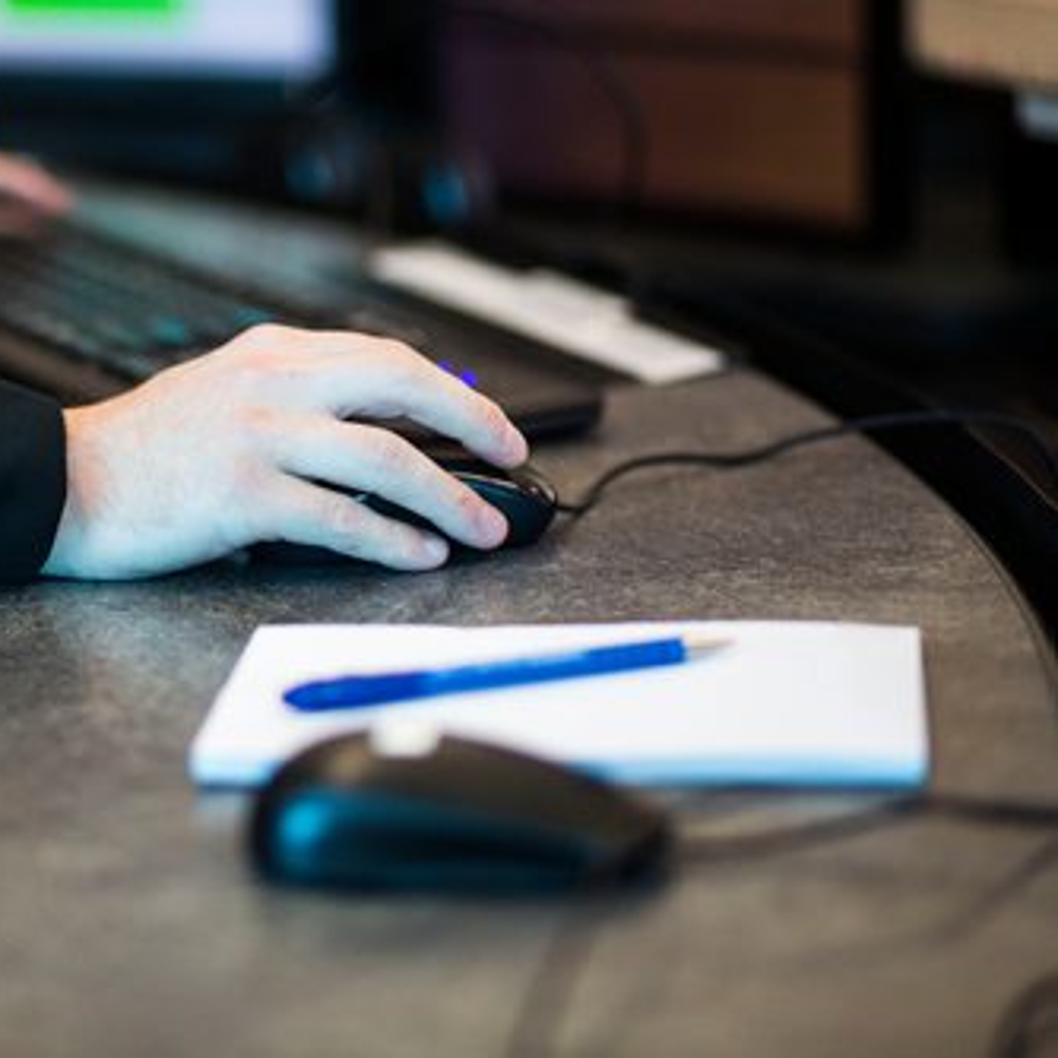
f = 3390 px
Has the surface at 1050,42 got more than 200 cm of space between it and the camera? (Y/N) N
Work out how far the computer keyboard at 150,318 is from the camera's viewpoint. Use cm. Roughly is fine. 141 cm
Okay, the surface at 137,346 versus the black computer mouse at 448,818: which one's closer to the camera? the black computer mouse at 448,818
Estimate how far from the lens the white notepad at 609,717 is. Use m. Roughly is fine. 1.00 m
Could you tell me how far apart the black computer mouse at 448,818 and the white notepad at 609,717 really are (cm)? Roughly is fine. 11 cm
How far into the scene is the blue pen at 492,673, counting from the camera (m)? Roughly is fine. 1.02 m
